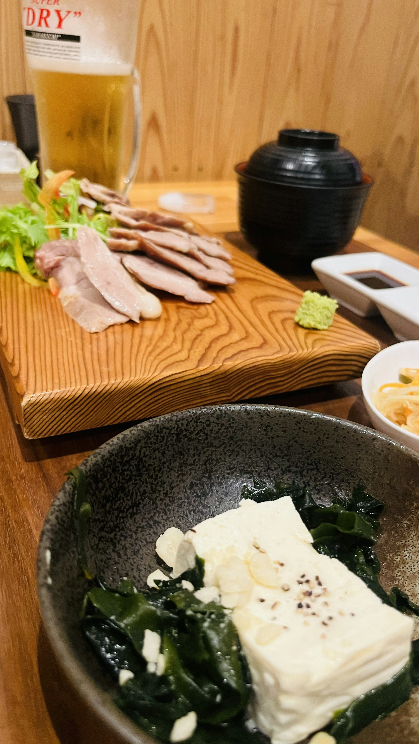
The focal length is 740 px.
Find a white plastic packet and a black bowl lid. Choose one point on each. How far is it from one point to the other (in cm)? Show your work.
White plastic packet: at (187, 202), depth ≈ 76.2 cm
Black bowl lid: at (305, 159), depth ≈ 55.9 cm
Offset across the image ≈ 9.6 cm
Depth offset = 76.2 - 55.9 = 20.3 cm
Total distance = √(offset across the image² + depth offset²) = √(9.6² + 20.3²) = 22.5 cm
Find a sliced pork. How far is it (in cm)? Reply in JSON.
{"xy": [114, 278], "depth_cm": 48.3}
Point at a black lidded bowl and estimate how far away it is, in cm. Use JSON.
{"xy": [300, 198], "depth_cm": 56.1}
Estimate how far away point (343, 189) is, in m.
0.56
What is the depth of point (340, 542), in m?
0.35
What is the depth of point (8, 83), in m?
0.75
